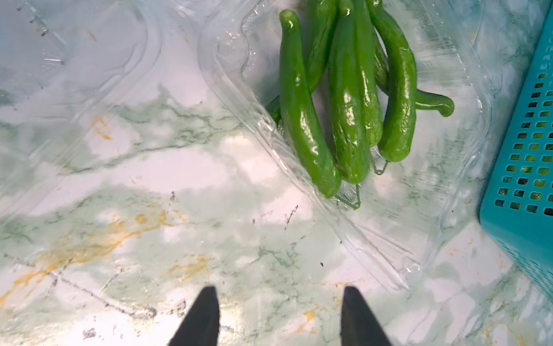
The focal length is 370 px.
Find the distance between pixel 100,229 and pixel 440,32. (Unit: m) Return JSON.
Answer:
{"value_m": 0.268}
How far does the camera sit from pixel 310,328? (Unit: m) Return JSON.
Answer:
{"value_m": 0.255}
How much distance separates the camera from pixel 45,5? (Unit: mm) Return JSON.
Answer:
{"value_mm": 144}
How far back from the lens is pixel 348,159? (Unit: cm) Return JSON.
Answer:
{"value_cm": 21.5}
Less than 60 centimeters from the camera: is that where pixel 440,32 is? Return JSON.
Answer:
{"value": true}
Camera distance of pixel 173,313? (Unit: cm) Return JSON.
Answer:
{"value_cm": 20.2}
